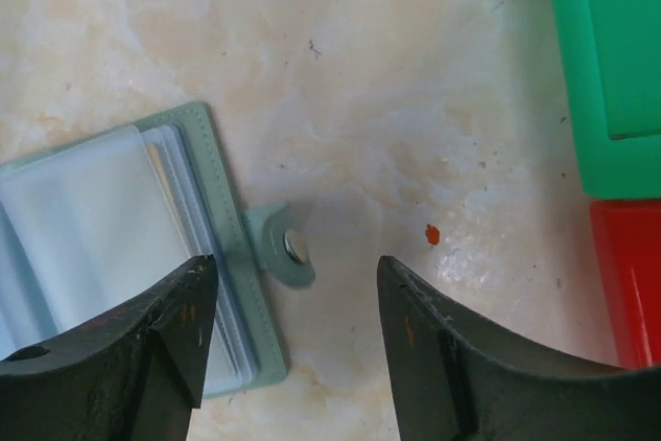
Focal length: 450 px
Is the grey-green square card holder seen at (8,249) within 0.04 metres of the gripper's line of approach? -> no
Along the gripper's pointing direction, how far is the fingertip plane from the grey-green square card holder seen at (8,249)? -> approximately 1 centimetre
